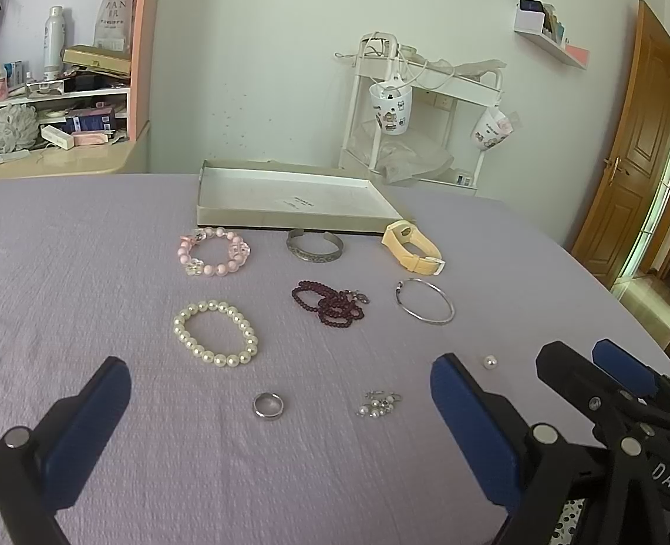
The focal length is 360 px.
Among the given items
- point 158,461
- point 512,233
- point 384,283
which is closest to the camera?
point 158,461

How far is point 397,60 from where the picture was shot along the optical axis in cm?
73.3

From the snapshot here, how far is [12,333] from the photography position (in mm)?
207

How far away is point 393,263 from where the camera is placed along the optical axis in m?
0.441

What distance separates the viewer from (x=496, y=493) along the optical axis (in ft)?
0.225

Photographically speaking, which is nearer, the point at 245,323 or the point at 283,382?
the point at 283,382

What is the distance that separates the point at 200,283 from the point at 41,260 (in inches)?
7.25

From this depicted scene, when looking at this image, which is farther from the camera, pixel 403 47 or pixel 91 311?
pixel 403 47

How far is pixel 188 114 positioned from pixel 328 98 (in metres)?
0.421

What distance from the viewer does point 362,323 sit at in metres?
0.338

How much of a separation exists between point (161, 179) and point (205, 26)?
1.919 ft

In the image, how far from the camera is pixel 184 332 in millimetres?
266

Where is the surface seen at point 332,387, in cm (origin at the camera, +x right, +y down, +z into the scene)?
(-0.1, 8.7, 26.7)

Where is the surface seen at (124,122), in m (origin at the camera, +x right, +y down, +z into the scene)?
(-0.483, -0.353, 0.685)

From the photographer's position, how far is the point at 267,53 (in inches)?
34.19

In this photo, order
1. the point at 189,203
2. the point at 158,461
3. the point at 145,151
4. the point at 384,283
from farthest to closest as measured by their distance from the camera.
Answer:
the point at 145,151
the point at 189,203
the point at 384,283
the point at 158,461

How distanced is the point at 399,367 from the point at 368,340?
0.123 ft

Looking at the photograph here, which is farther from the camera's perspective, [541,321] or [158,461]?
[541,321]

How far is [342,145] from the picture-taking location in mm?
1121

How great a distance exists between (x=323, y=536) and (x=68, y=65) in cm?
98.6

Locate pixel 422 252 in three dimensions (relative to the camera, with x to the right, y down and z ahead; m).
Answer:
(0.121, -0.027, 0.487)

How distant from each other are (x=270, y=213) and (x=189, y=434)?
0.285 metres

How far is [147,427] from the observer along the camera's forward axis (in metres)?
0.196
